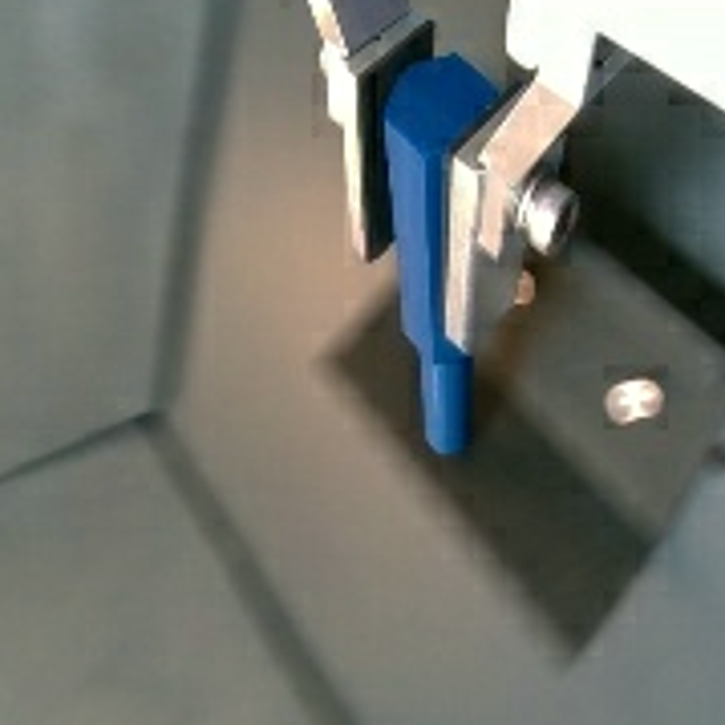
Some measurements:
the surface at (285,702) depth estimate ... 0.330 metres
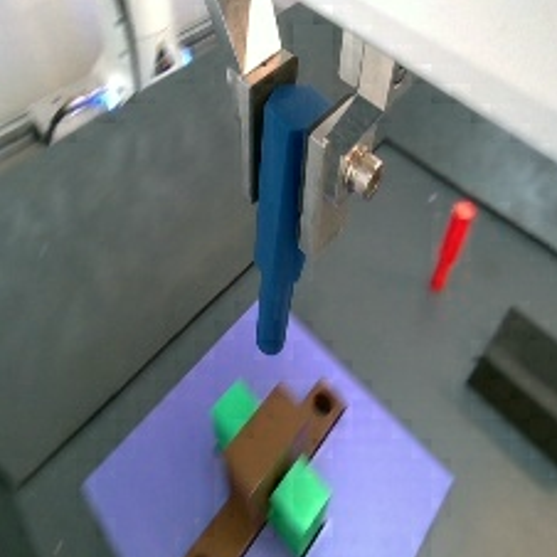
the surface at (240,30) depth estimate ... 0.121 metres
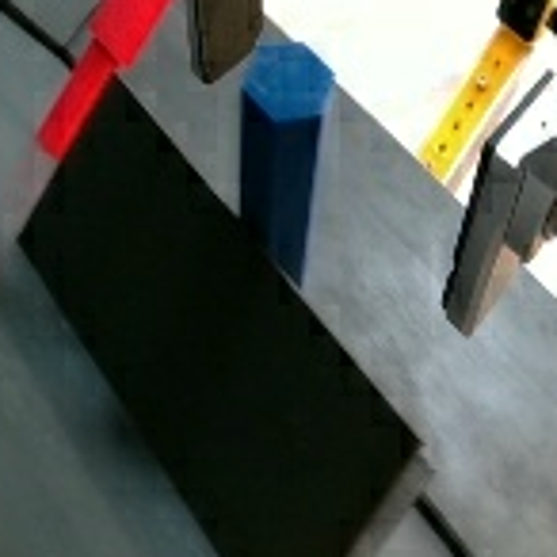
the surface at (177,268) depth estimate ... 0.162 metres
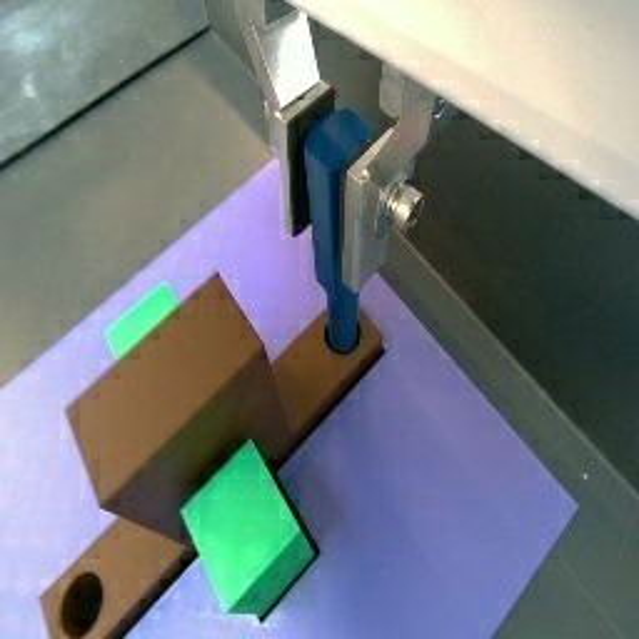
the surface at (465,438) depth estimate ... 0.189 metres
